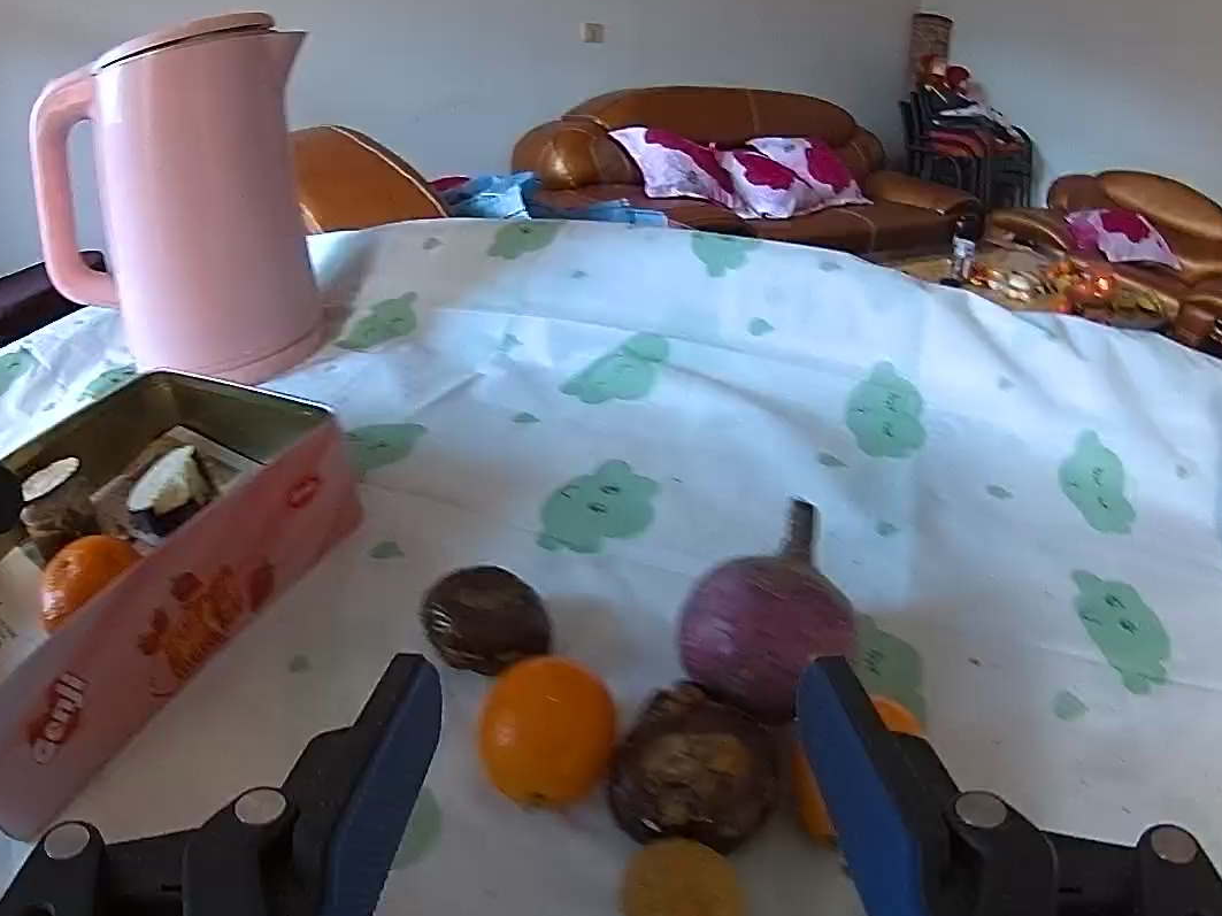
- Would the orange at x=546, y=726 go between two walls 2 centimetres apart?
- Nope.
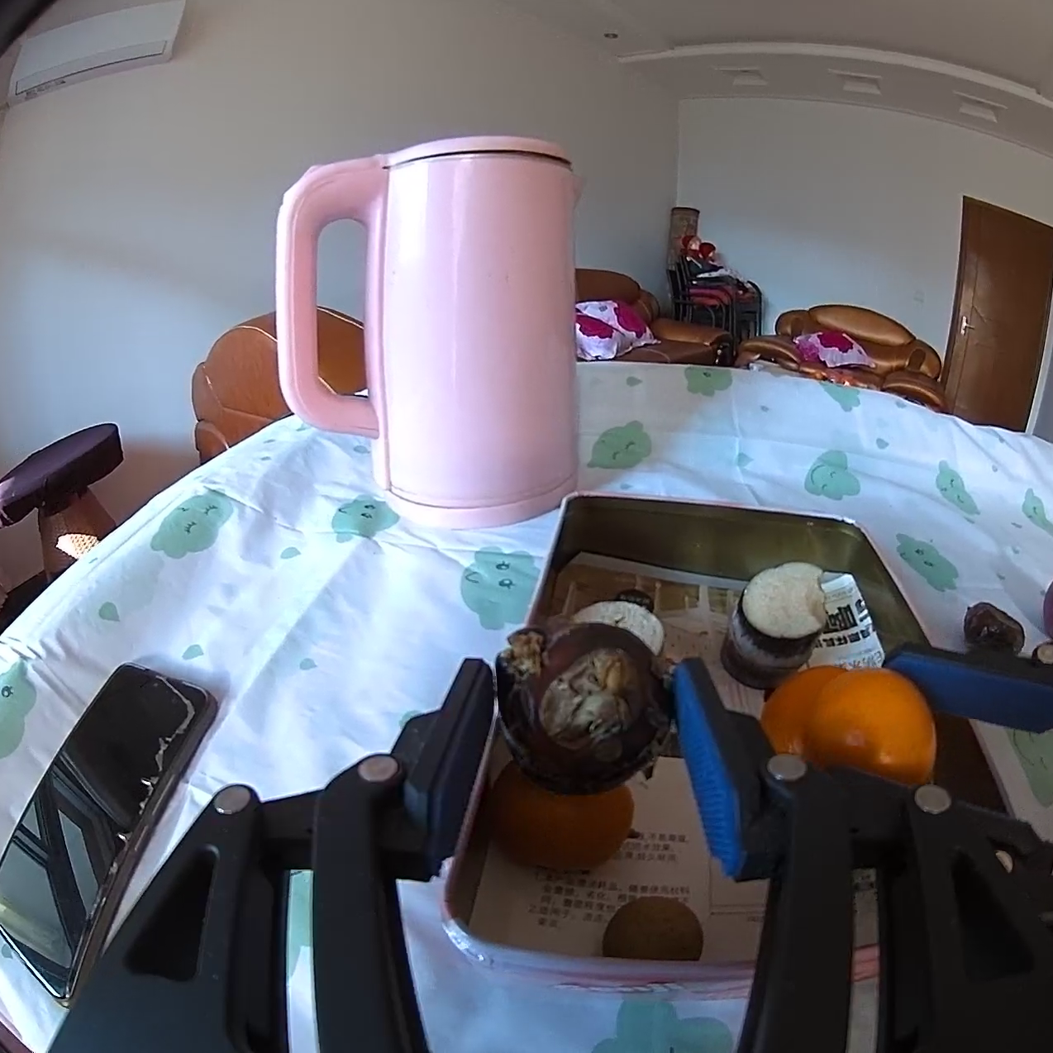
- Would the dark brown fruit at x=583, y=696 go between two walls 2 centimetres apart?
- Nope.
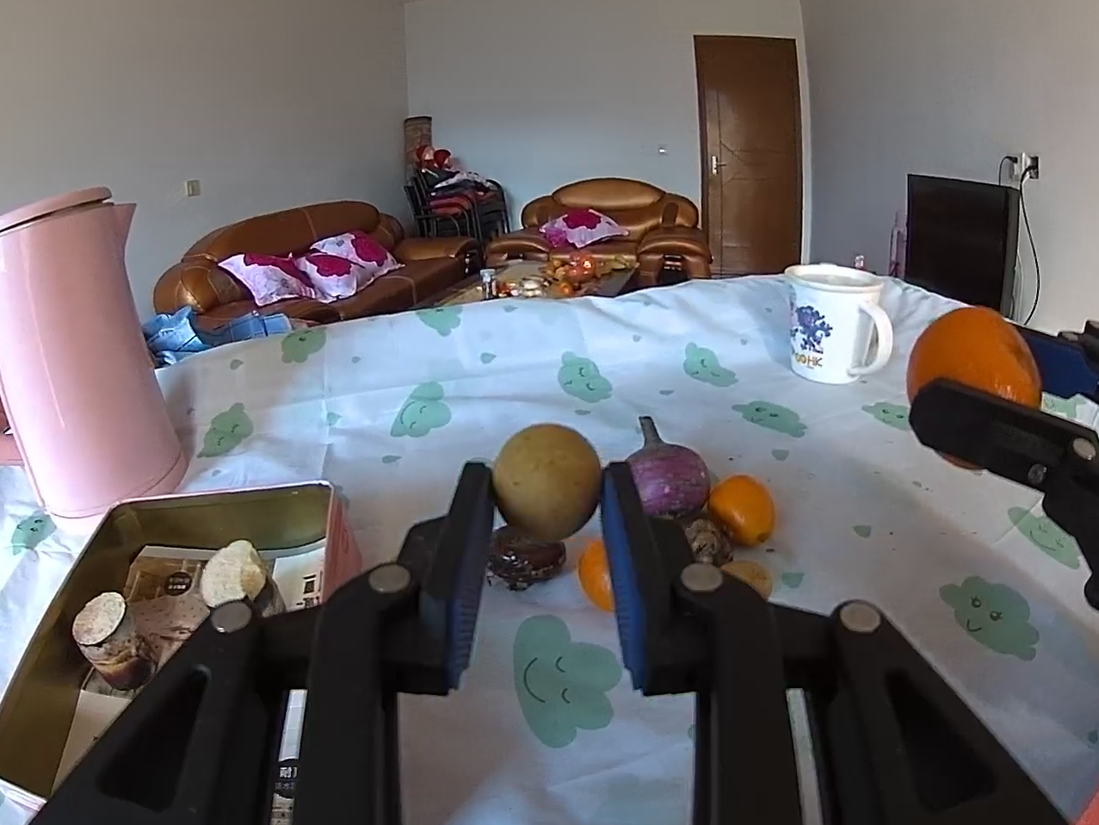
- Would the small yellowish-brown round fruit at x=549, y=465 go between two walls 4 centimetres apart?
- Yep.
